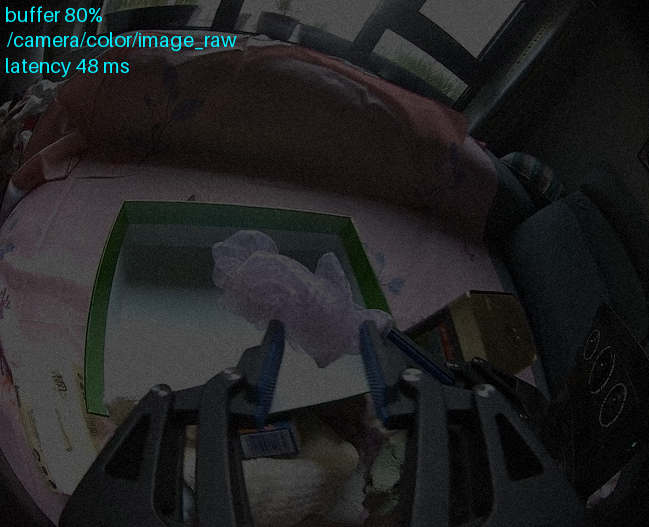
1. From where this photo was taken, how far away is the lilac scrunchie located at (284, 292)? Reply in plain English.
I'd say 11.8 centimetres.
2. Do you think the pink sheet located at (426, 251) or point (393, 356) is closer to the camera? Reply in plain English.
Point (393, 356).
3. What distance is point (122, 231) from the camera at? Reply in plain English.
Close to 18.7 centimetres.
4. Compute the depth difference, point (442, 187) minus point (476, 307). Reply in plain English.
It's 32.4 centimetres farther away.
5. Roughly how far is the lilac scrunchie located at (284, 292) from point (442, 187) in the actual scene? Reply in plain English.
Close to 53.0 centimetres.
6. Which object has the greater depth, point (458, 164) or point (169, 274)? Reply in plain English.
Point (458, 164) is the farther one.
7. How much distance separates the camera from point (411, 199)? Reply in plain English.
Depth: 52.3 centimetres.
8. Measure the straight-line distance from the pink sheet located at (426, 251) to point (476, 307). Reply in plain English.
Close to 27.6 centimetres.
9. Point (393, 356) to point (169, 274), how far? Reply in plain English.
About 24.5 centimetres.
